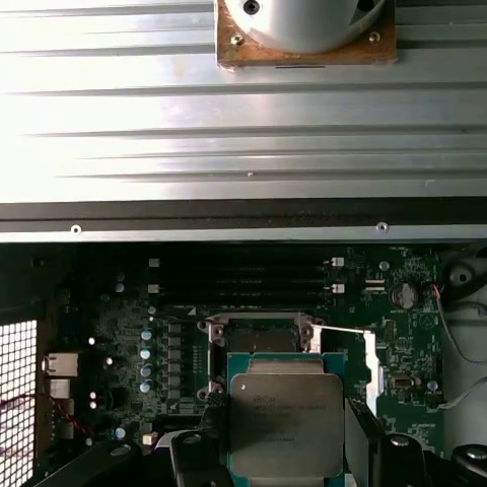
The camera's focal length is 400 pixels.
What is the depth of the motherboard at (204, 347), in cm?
31.7
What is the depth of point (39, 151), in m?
0.361
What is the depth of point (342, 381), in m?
0.159
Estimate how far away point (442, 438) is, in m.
0.311
